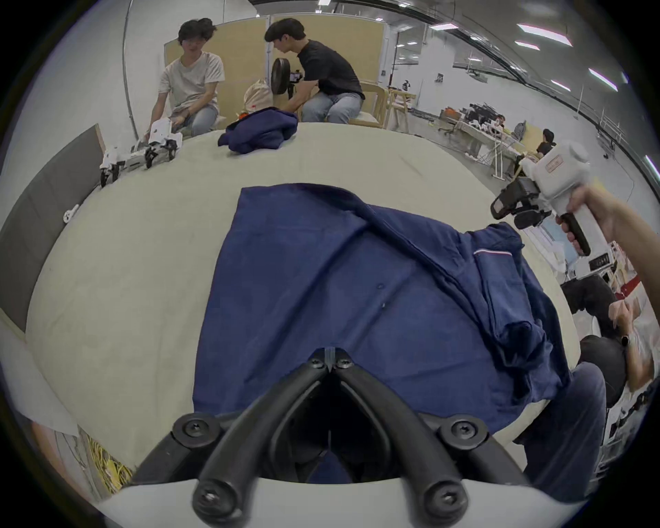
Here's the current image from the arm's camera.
Seen from the camera, which is farther off, the point at column 254, row 368 or the point at column 378, row 127? Tell me briefly. The point at column 378, row 127.
Please tell me the depth of the point at column 472, row 165 as seen from the camera. A rough figure will do. Tell me briefly. About 220 centimeters.
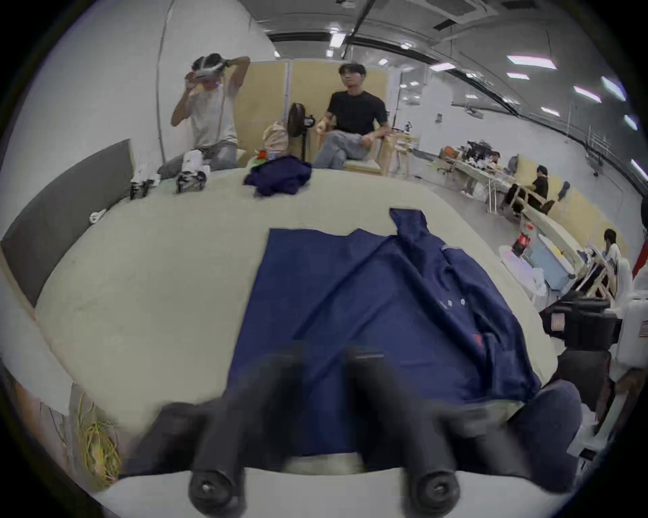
Seen from the camera, which is farther off, the point at column 432, row 355 or the point at column 327, row 118? Tell me briefly. The point at column 327, row 118.
Please tell me the depth of the point at column 274, row 306 as seen from the camera. A rough figure will do. Tell me briefly. About 32 centimeters.
